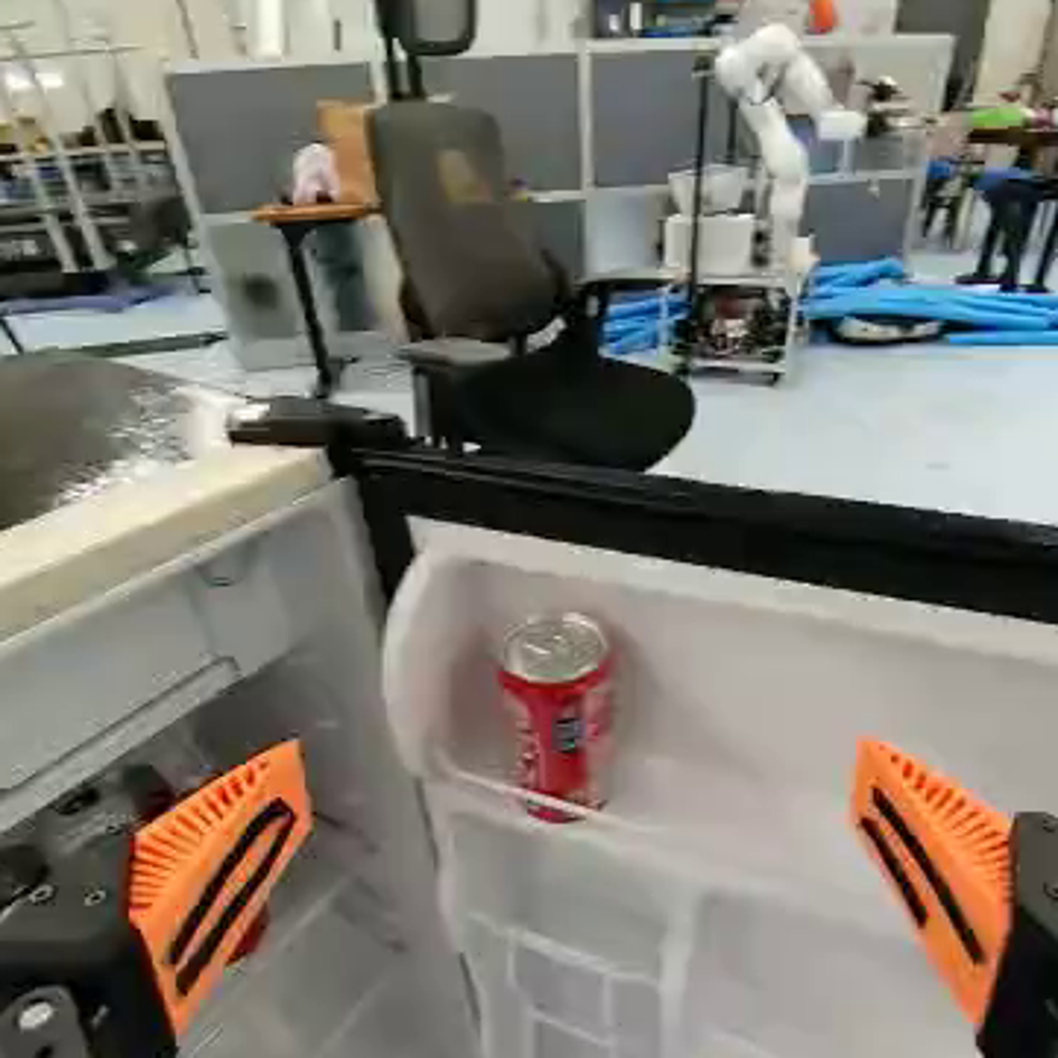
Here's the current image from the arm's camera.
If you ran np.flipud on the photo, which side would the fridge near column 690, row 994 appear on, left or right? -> right
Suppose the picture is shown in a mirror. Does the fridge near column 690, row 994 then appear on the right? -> no
